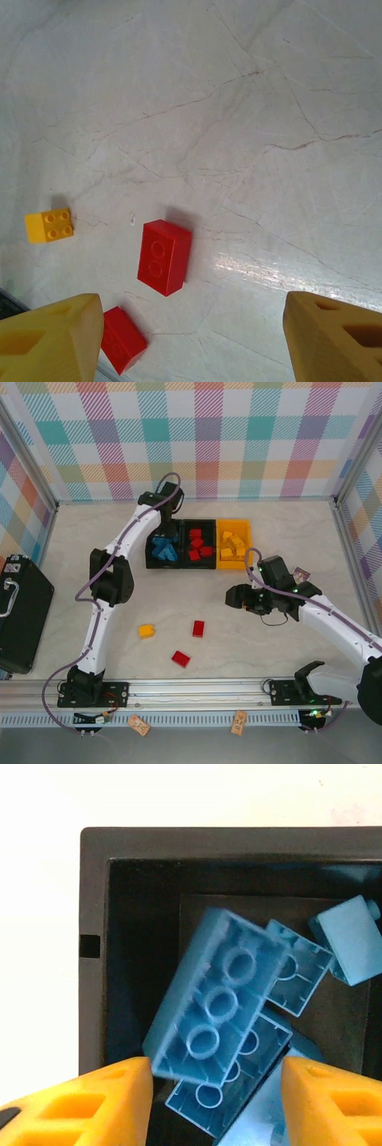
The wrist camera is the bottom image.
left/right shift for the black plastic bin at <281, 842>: Right: 0.017m.
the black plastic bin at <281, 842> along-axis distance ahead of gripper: 0.019m.
